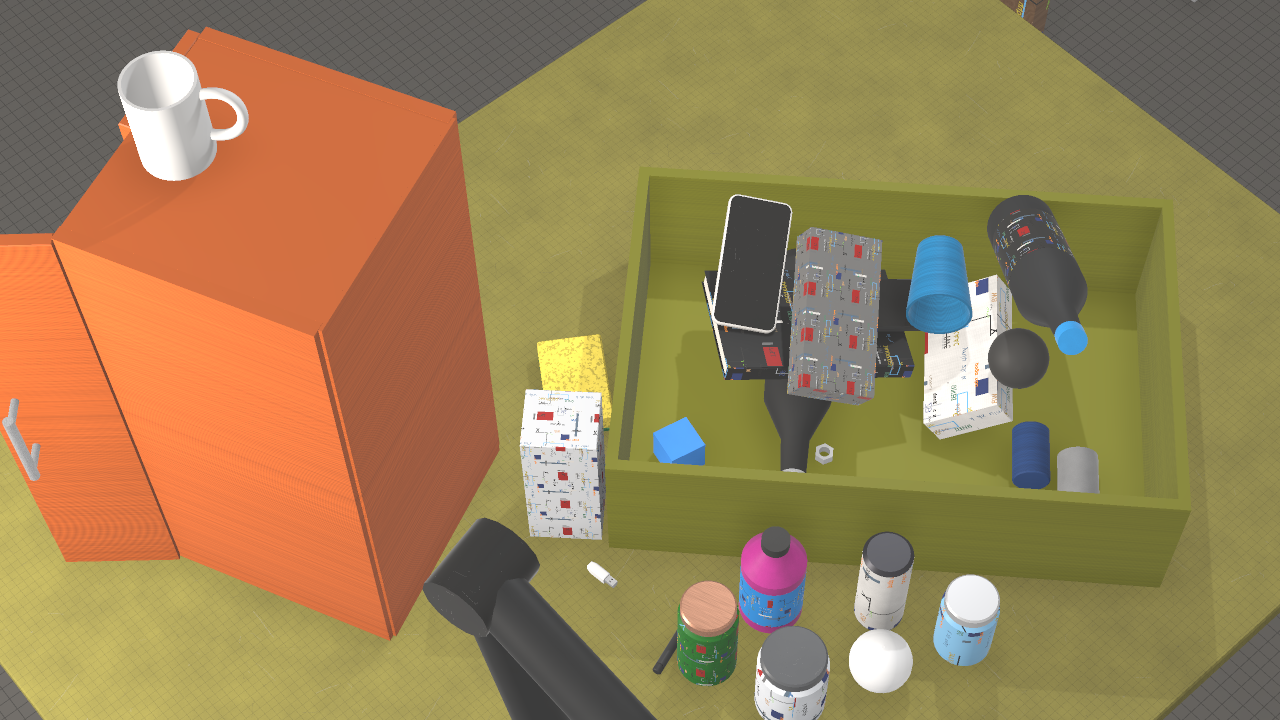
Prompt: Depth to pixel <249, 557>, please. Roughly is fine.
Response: It's 2.3 metres away.

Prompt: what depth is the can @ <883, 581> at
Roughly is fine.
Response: About 2.2 metres from the camera.

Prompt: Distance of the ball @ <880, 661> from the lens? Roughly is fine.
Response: Estimated at 2.2 metres.

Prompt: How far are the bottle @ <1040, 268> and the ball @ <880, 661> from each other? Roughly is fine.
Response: Around 0.4 metres, point to point.

